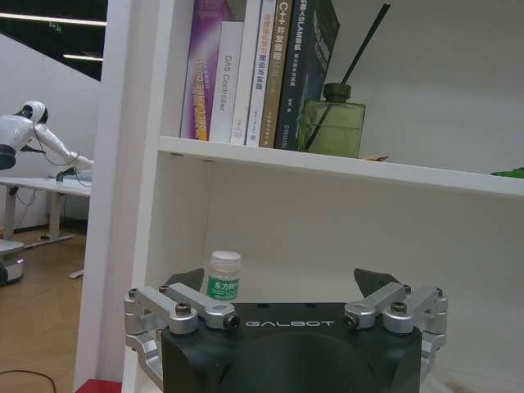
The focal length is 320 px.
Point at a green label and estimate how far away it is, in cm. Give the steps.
Position in the image: (221, 290)
Edges: (208, 287), (237, 290)
Apparent span = √((237 - 208)² + (290 - 287)²) = 29 px
Physical span ≈ 3.9 cm
Depth = focal length · physical span / apparent span = 320 · 3.9 / 29 = 43.0 cm
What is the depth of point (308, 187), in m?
0.609
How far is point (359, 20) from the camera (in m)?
0.582
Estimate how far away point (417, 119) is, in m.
0.578
